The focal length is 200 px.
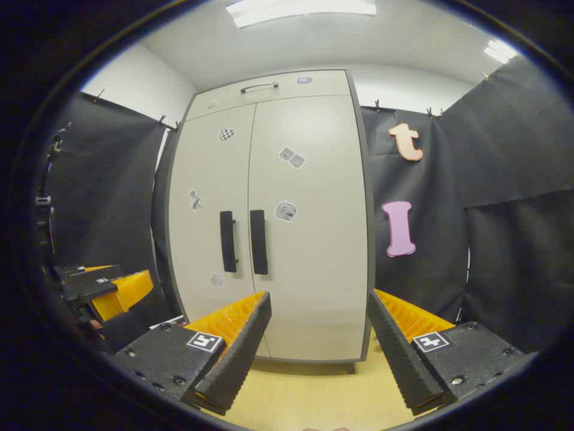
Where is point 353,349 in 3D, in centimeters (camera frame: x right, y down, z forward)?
(13.8, 35.8, 32.3)

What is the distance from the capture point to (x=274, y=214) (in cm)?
37.5

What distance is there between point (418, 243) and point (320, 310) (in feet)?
2.230

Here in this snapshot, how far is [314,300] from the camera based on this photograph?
1.142 feet

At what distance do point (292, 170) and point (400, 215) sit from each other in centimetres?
64.7

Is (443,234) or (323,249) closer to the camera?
(323,249)

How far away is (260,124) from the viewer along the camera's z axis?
40.3 cm

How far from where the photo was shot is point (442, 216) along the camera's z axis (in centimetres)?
71.2

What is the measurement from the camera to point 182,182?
436 millimetres

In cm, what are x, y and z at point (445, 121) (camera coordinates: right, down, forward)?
(90.0, -65.5, 70.4)

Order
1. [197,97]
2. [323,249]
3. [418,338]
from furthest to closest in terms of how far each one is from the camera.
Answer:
[197,97] → [323,249] → [418,338]

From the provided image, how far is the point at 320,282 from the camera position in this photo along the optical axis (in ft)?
1.140

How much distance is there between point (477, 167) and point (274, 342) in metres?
1.132

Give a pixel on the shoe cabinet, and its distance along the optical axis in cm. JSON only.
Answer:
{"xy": [268, 222], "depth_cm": 37.7}

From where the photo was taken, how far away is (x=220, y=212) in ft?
1.240

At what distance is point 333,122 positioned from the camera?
363mm

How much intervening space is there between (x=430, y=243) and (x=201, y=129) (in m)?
1.049

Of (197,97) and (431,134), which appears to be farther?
(431,134)
